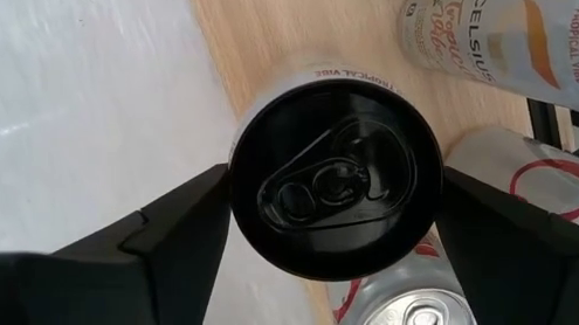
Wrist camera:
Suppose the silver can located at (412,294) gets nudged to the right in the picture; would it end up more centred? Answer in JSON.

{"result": "no"}

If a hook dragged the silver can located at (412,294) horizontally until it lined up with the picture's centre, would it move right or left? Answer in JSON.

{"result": "left"}

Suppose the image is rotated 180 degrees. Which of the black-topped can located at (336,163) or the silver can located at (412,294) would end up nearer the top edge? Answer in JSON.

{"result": "the silver can"}

